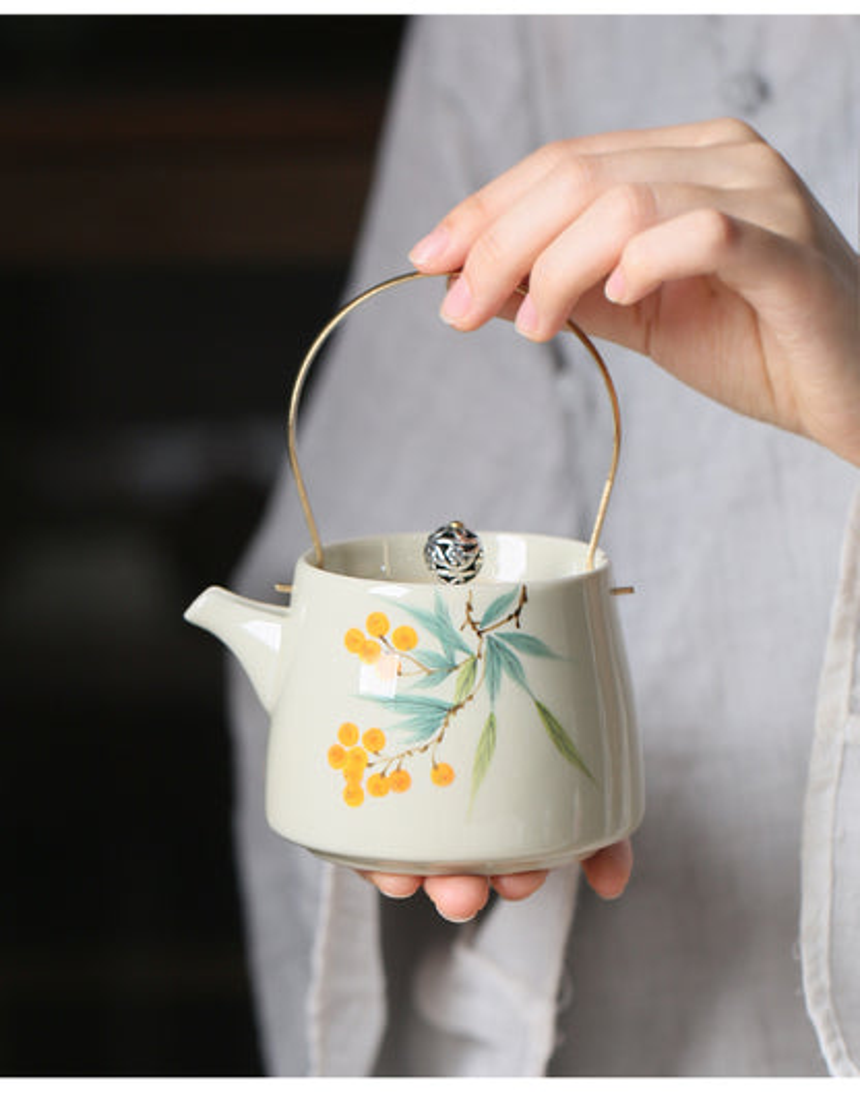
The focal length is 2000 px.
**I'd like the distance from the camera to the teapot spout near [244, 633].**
540 mm

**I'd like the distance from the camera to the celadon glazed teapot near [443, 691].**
498 mm

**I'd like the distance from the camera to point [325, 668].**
510 mm

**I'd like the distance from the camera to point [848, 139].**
657 mm

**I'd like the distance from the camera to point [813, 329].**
516 mm

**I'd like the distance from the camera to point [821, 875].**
601 mm

